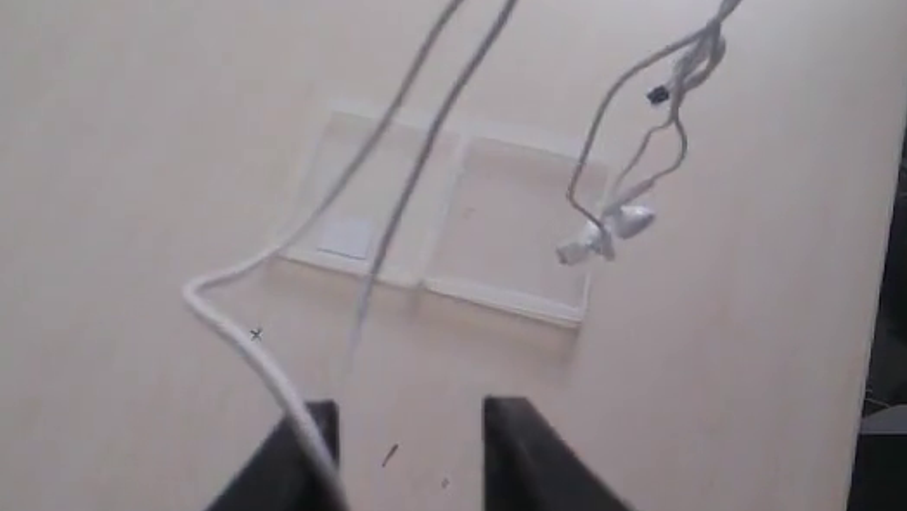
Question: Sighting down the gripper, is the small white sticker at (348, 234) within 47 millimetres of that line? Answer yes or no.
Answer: no

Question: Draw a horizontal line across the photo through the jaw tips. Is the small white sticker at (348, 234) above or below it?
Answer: above

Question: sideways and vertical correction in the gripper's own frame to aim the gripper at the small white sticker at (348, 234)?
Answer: 3.2 centimetres to the left and 10.8 centimetres down

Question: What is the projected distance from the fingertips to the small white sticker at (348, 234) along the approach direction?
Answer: approximately 38.2 centimetres

